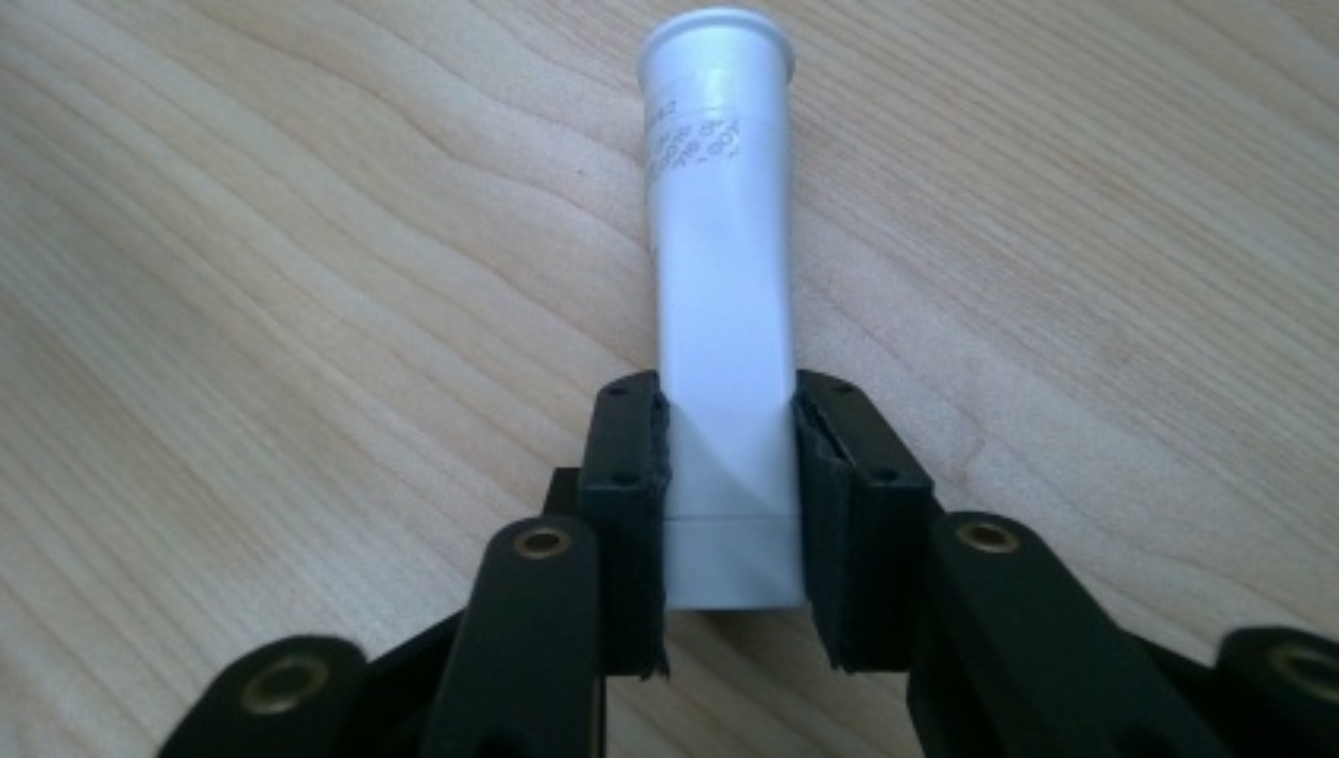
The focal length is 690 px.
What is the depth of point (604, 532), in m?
0.069
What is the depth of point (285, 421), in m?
0.113
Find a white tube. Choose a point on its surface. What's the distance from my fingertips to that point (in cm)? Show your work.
Where the fingertips would meet: at (722, 418), depth: about 11.2 cm
White tube: at (721, 298), depth: about 8.4 cm
Forward = object depth - fingertip depth = 8.4 - 11.2 = -2.8 cm
Right of the fingertips: about -0.2 cm
Down from the fingertips: about -1.6 cm
Straight-line distance = sqrt(forward^2 + right^2 + down^2) = sqrt((-2.8)^2 + (-0.2)^2 + (-1.6)^2) = 3.2 cm
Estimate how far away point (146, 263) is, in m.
0.121
